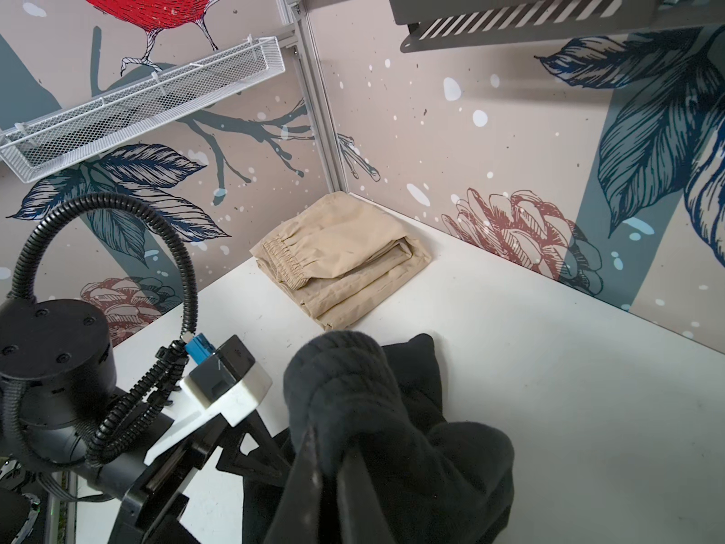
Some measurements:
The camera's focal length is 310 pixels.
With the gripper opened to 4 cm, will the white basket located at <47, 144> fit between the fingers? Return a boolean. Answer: False
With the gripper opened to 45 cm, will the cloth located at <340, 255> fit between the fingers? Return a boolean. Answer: True
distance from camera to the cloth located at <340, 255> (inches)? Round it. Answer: The distance between the lens and the cloth located at <340, 255> is 22 in.
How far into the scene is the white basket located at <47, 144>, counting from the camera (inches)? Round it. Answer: Looking through the camera, the white basket located at <47, 144> is about 19 in away.
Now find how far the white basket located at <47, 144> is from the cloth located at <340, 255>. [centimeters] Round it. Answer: From the cloth located at <340, 255> to the white basket located at <47, 144> it is 50 cm.
